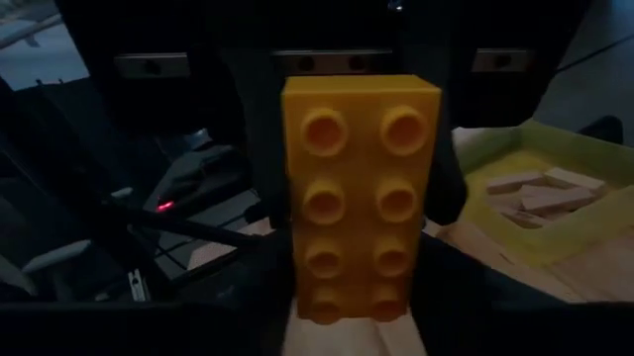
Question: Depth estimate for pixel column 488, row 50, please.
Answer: about 12.9 centimeters

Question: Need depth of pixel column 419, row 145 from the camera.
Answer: about 6.9 centimeters

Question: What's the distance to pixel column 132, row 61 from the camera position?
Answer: about 12.3 centimeters

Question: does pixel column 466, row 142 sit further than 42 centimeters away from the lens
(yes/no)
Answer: yes

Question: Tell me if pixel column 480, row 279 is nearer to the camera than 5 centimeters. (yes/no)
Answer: no

